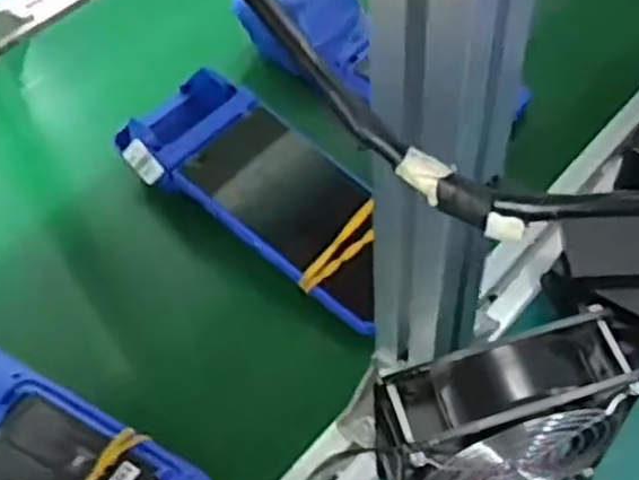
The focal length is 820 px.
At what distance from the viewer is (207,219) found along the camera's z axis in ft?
1.78

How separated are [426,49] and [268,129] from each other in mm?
299

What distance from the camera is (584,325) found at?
378 millimetres

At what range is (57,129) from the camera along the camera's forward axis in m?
0.70

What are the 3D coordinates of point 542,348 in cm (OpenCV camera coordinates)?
(10.8, 5.2, 38.3)

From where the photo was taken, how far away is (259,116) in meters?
0.56

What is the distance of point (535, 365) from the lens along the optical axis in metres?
0.38

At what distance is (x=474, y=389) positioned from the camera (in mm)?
380

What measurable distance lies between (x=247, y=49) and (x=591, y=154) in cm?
27.9

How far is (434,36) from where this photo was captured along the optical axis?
10.51 inches

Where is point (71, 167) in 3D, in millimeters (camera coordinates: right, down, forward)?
(-198, -56, 713)

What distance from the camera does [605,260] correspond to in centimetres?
46.6

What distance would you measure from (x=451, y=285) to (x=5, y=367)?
0.26 metres

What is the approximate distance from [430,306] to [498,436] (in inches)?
2.70

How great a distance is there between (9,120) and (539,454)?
507mm

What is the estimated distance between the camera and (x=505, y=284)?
52.5 centimetres

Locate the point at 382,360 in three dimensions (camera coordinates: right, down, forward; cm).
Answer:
(3.5, 6.7, 45.0)
